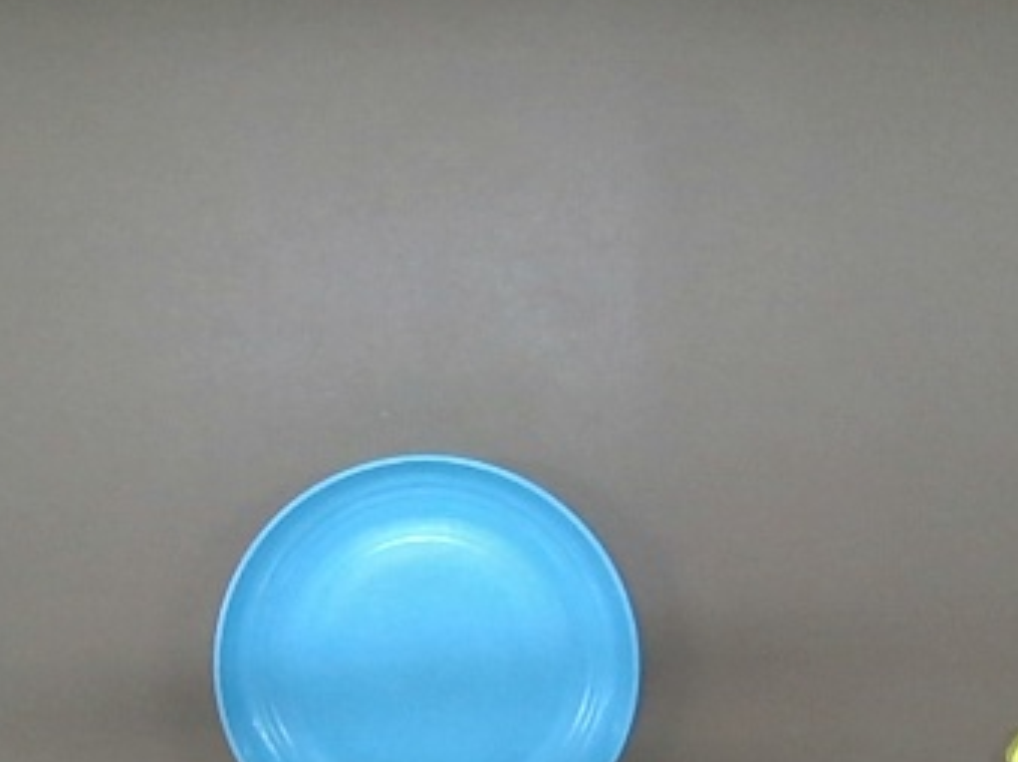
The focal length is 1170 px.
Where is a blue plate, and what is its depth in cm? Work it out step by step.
Pixel: (426, 646)
Endpoints: (215, 665), (637, 665)
Size in the image = 637 − 215 = 422 px
Actual size ≈ 19.7 cm
Distance = focal length × actual size / size in the image = 1170 × 19.7 / 422 = 54.6 cm
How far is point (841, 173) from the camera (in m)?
0.55
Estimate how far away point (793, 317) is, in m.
0.56
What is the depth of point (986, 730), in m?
0.56
